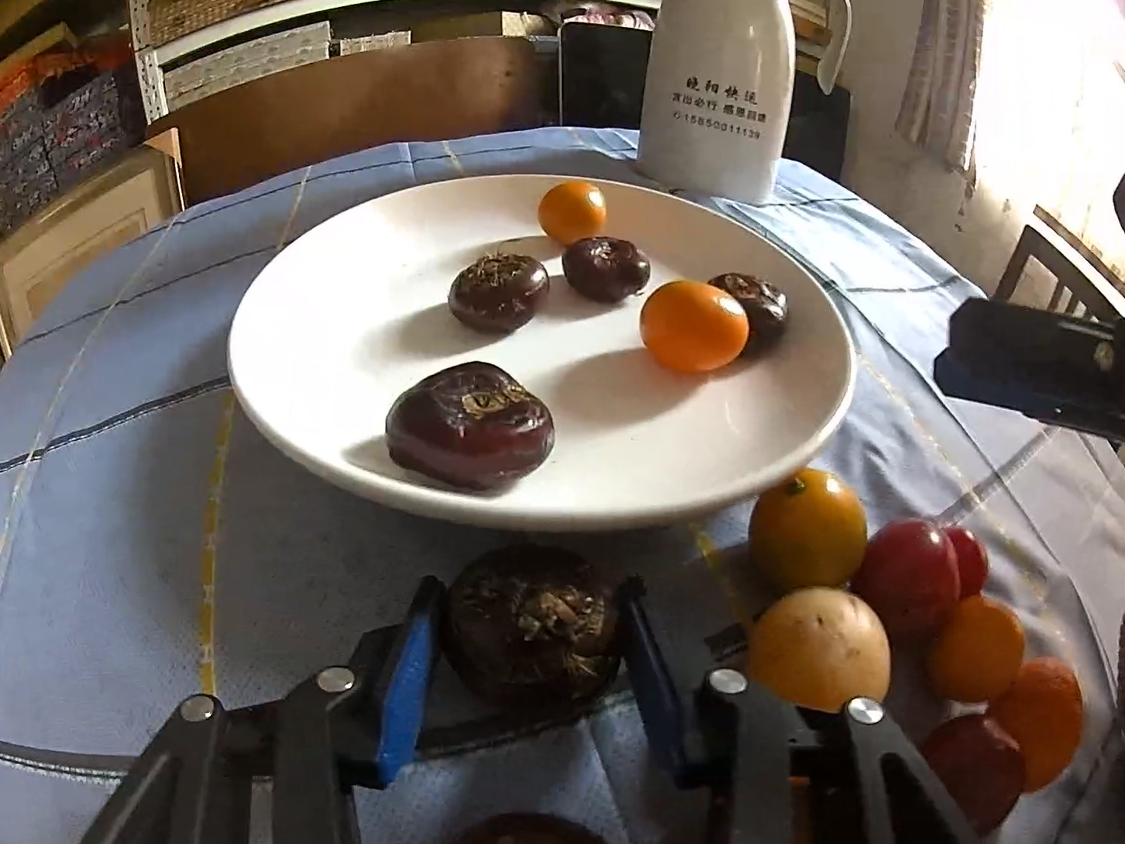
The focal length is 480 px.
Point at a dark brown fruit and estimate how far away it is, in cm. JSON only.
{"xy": [466, 427], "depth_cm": 12.4}
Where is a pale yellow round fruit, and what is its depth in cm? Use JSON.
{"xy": [818, 647], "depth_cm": 8.8}
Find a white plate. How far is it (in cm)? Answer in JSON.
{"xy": [345, 318], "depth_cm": 19.3}
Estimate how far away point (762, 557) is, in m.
0.119
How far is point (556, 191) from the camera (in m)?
0.223
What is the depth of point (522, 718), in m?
0.107
